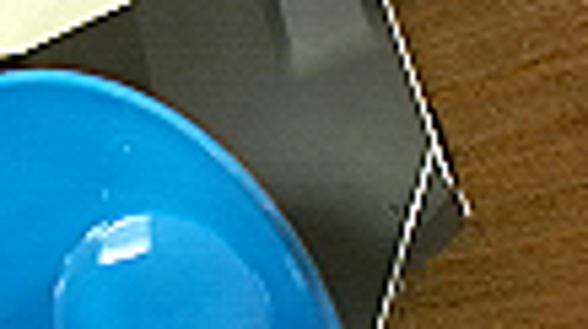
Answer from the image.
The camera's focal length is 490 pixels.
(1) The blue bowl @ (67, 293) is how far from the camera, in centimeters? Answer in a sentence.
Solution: Seen from the camera, the blue bowl @ (67, 293) lies at a depth of 18.2 centimeters.
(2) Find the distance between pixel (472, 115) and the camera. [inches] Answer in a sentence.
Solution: Pixel (472, 115) appears at a camera distance of 25.2 inches.
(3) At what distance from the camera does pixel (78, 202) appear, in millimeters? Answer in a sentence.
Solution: The estimated depth of pixel (78, 202) from the camera is 175 millimeters.
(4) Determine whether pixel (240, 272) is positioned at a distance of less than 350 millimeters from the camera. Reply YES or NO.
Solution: YES
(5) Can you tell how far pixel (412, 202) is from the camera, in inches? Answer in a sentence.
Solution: In this image, the depth of pixel (412, 202) is roughly 15.0 inches.
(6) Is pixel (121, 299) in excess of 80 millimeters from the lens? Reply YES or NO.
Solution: YES
